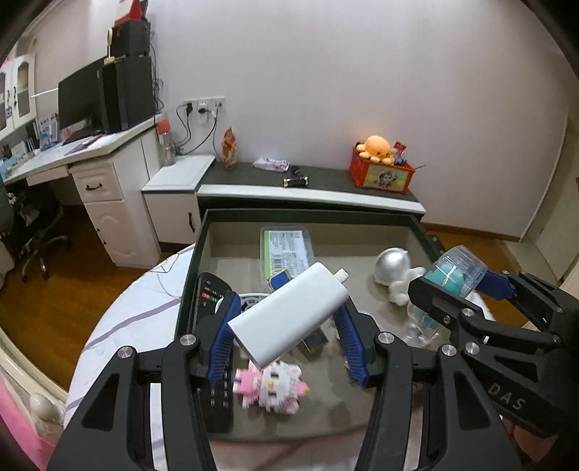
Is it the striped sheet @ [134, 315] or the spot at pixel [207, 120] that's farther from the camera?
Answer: The spot at pixel [207, 120].
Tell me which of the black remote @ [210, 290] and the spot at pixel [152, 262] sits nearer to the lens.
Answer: The black remote @ [210, 290] is nearer the lens.
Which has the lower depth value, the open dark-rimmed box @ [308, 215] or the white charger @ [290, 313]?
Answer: The white charger is nearer the lens.
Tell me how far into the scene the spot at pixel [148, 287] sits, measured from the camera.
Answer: About 225 mm from the camera.
